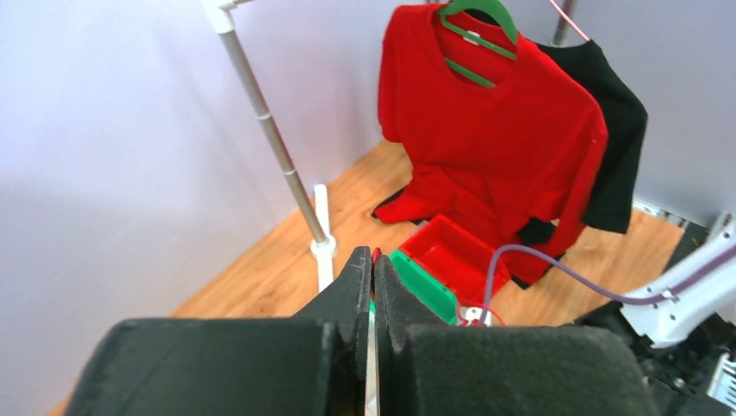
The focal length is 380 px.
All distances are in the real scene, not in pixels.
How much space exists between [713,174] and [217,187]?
3.209 feet

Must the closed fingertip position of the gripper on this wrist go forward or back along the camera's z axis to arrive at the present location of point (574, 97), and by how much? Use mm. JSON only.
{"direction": "forward", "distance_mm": 328}

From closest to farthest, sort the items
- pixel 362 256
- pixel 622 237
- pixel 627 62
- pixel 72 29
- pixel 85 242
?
pixel 362 256 → pixel 72 29 → pixel 85 242 → pixel 627 62 → pixel 622 237

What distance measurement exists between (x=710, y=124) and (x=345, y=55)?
2.349ft

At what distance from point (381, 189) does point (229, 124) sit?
1.282ft

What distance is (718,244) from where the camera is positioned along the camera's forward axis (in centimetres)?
35.9

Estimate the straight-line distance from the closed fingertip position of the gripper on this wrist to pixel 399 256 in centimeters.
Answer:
56.8

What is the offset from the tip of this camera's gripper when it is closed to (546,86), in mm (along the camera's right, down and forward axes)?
(231, -187, 350)

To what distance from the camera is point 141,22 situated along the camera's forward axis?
0.518 m

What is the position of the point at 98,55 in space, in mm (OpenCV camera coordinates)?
(-374, -211, 501)

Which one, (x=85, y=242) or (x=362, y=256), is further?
(x=85, y=242)

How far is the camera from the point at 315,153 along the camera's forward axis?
34.89 inches

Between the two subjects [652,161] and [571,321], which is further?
[652,161]

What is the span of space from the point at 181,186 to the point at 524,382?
2.437 feet

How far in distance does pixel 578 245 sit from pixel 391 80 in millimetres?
509

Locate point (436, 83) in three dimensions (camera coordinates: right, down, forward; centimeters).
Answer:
(10.9, -22.8, 66.5)

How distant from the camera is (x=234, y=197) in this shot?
2.540 feet

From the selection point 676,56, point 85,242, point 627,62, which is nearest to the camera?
point 85,242

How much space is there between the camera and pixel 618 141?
1.638 feet

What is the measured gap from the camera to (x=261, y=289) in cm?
79.7

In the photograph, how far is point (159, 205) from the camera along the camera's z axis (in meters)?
0.662

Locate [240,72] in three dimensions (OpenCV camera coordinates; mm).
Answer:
(-176, -184, 491)

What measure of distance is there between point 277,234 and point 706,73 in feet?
2.919

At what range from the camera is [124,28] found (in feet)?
1.662

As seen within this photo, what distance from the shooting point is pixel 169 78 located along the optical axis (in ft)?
1.894

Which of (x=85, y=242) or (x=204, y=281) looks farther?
(x=204, y=281)

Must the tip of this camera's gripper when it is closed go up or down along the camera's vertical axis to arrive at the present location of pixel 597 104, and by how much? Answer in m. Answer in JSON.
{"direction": "up", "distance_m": 0.153}
